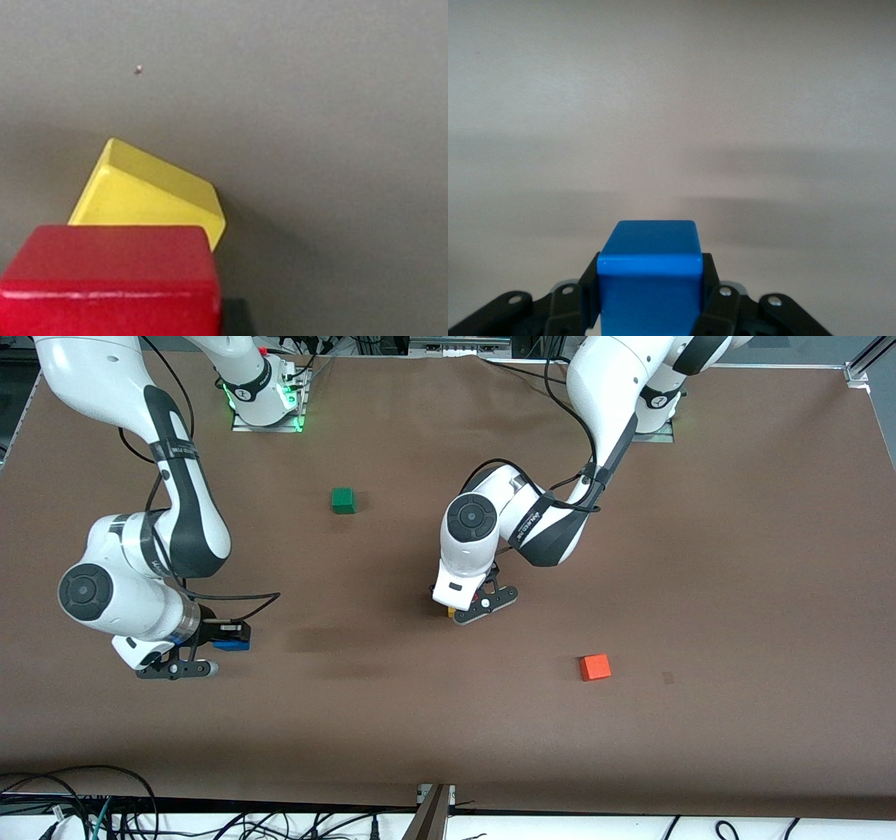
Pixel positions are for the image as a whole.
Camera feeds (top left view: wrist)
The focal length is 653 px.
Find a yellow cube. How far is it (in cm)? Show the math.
Location: (148, 199)
Edge pixels: (90, 179), (220, 239)
Apparent size = √((220 - 90)² + (239 - 179)²) = 143 px
Physical size ≈ 5.1 cm
Distance from the camera = focal length · physical size / apparent size = 653 · 5.1 / 143 = 23.3 cm
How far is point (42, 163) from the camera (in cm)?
27.6
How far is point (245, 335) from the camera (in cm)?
13.9
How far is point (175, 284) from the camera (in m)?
0.14
